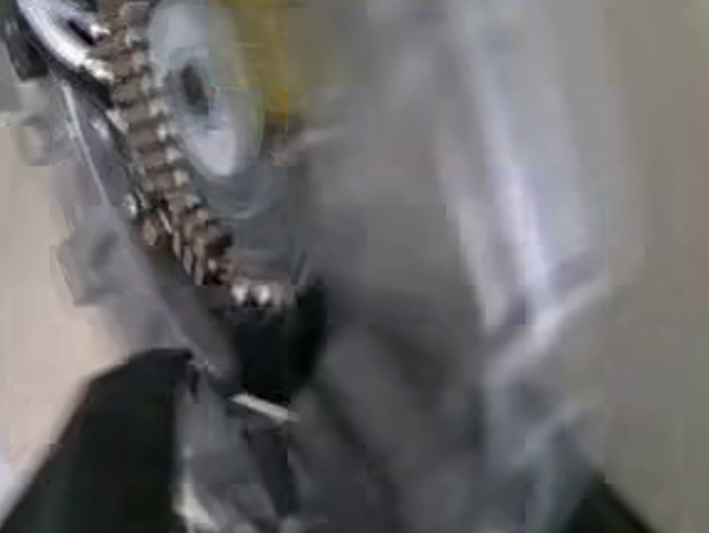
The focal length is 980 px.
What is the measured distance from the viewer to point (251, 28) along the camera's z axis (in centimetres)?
9.6

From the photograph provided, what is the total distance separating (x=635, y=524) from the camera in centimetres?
7.0

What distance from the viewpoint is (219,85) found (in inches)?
3.81

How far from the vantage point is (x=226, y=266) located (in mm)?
94

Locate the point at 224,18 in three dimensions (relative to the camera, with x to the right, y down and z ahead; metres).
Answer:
(-0.013, -0.025, 0.098)

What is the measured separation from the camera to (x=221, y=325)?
9.4cm

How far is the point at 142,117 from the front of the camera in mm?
102

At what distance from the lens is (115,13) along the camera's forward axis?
0.105m

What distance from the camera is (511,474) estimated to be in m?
0.070

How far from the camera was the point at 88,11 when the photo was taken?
105mm

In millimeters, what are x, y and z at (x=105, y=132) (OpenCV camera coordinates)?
(-27, -14, 103)
